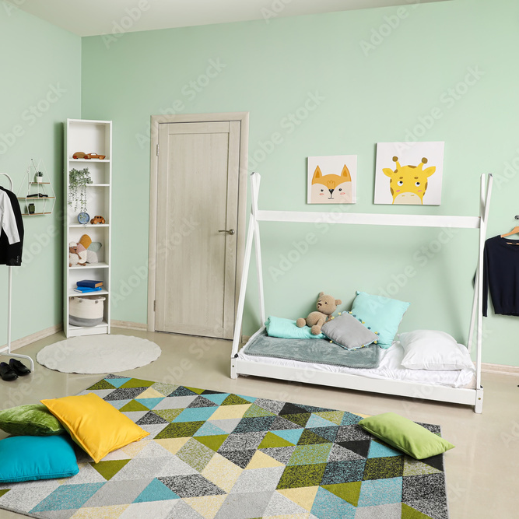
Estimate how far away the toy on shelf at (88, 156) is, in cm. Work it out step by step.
Edges: (72, 155), (105, 156)
Physical size ≈ 29.8 cm
Size in pixels = √((105 − 72)² + (156 − 155)²) = 33 px
Focal length ≈ 530 px
Depth = focal length × physical size ÷ size in pixels = 530 × 29.8 ÷ 33 = 478.6 cm
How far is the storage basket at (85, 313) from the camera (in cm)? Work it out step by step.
Edges: (68, 310), (103, 310)
Physical size ≈ 32.2 cm
Size in pixels = 103 − 68 = 35 px
Depth = focal length × physical size ÷ size in pixels = 530 × 32.2 ÷ 35 = 487.6 cm
